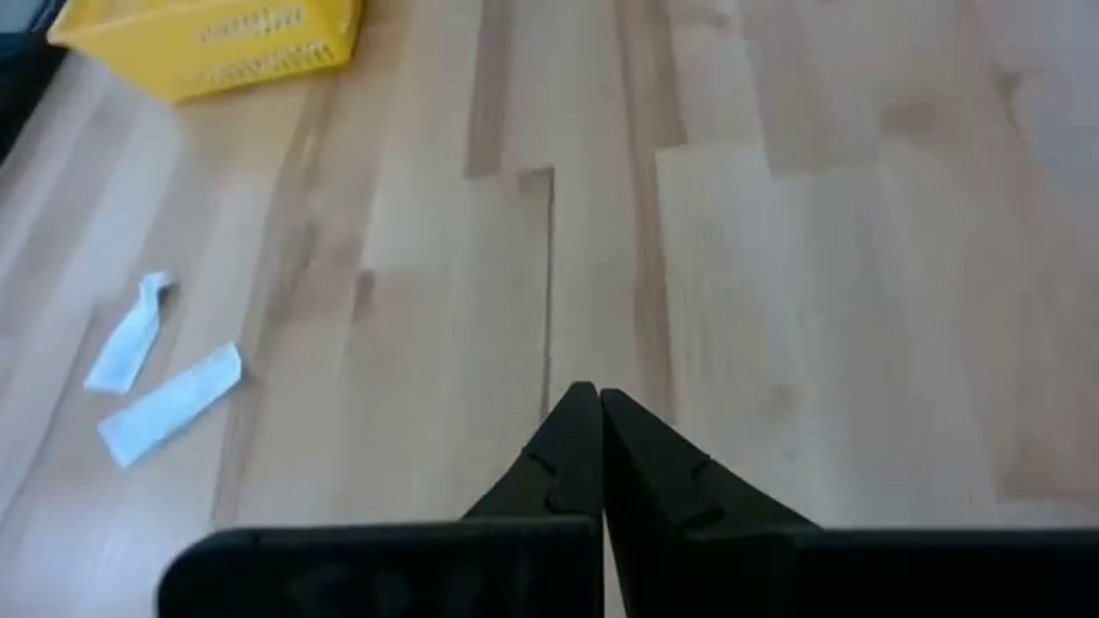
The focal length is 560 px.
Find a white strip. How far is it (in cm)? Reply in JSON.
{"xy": [146, 423], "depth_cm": 23.2}
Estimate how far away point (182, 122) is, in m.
0.324
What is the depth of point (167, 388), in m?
0.237
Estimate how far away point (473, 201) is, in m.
0.246
